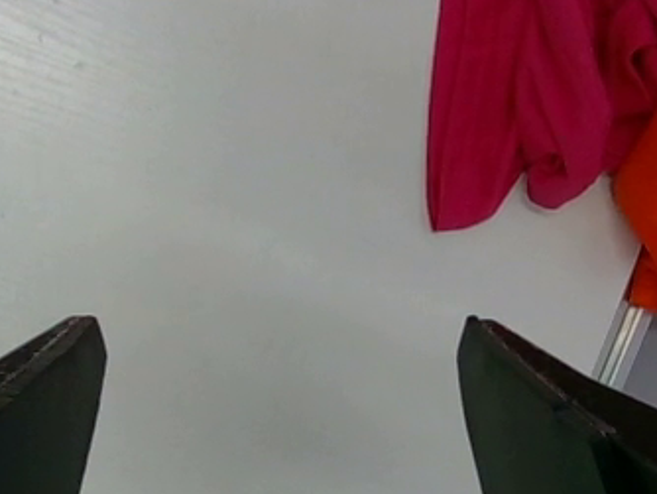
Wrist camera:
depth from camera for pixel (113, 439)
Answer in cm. 36.2 cm
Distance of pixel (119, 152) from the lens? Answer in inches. 13.7 in
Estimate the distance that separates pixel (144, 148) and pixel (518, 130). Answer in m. 0.182 m
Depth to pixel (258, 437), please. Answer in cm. 38.4 cm
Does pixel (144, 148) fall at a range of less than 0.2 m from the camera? nope
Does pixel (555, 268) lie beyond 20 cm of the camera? yep
